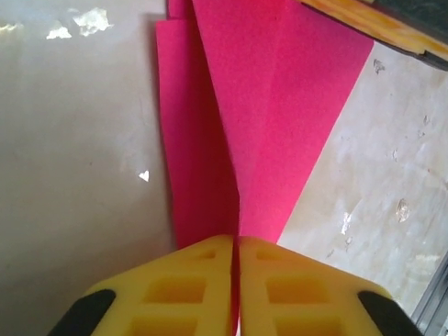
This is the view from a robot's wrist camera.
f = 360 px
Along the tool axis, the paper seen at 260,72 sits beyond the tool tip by 2.9 cm.
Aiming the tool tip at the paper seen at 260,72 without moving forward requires 0.6 cm to the right and 4.0 cm up.
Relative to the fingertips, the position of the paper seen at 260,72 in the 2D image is higher.
